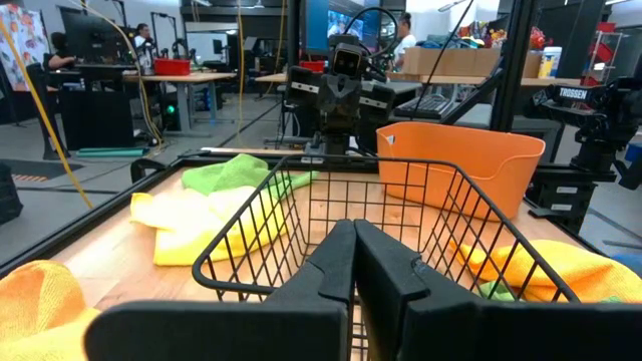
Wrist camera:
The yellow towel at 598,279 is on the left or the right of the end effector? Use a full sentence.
The yellow towel at 598,279 lies to the gripper's right.

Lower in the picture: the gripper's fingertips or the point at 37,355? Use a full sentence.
The point at 37,355 is lower in the picture.

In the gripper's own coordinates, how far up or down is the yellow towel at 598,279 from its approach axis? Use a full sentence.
For the arm to point straight at the yellow towel at 598,279, its up/down shift in the gripper's own frame is 14.1 centimeters down.

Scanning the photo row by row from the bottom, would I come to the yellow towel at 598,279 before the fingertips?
Yes.

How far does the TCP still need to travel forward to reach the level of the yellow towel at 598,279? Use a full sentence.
The axial distance from the jaws to the yellow towel at 598,279 is 17.0 centimeters.

